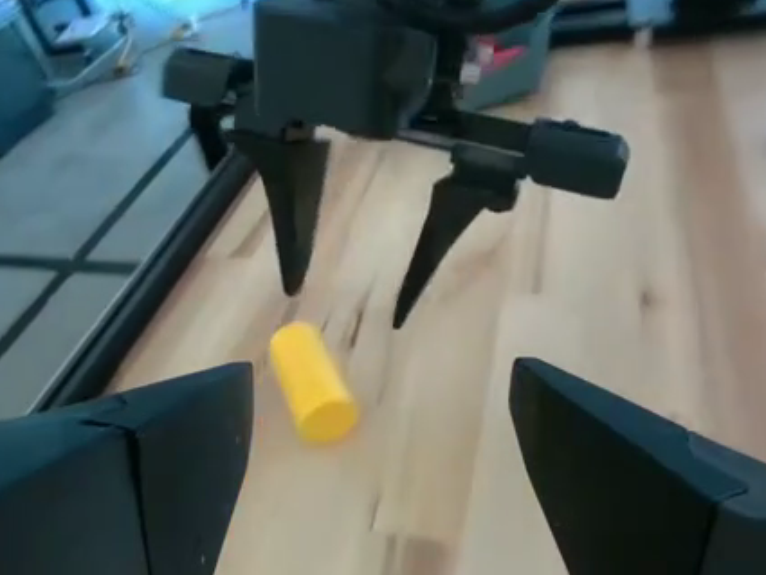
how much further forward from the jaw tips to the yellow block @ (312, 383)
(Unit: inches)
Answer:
6.3
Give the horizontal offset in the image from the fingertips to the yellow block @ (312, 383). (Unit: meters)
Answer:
left by 0.018
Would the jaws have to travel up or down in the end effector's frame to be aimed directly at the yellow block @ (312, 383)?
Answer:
down
